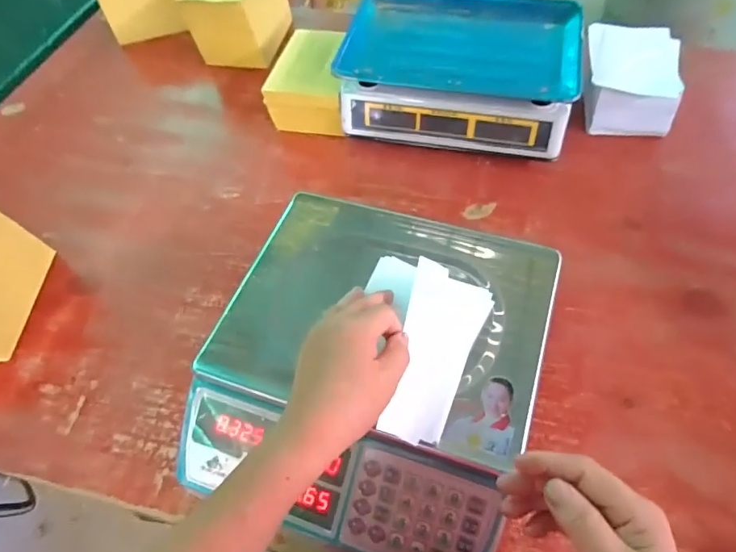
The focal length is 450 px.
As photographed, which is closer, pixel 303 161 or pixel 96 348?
pixel 96 348

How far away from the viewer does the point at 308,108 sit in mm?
687

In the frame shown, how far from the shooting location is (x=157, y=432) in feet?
1.618

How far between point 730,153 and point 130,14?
1.040m

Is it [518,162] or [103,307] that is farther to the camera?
[518,162]

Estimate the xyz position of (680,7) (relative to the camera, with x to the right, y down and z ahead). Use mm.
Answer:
(1215, -1038, 1710)

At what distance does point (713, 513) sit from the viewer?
1.244 ft

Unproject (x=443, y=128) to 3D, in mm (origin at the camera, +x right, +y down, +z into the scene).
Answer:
(108, -206, 639)

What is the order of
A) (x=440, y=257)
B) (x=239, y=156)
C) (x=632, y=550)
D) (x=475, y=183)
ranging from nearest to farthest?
(x=632, y=550), (x=440, y=257), (x=475, y=183), (x=239, y=156)

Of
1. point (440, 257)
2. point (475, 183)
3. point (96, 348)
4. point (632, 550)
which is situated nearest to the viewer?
point (632, 550)

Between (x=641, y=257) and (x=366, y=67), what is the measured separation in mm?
441

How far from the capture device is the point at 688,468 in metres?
0.401

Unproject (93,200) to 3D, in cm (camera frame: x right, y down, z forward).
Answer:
(-39.6, -10.8, 69.4)

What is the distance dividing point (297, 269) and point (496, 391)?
22.7 cm

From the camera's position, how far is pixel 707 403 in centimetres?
43.8

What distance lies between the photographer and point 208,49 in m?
0.808

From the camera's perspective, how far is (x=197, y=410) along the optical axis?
42.2cm

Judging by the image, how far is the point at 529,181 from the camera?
24.78 inches

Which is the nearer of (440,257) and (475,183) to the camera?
(440,257)

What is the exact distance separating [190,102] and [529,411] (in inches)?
30.32

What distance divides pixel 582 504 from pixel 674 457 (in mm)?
225

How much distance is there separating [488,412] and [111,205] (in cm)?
60.4

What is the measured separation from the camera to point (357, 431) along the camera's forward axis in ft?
0.975
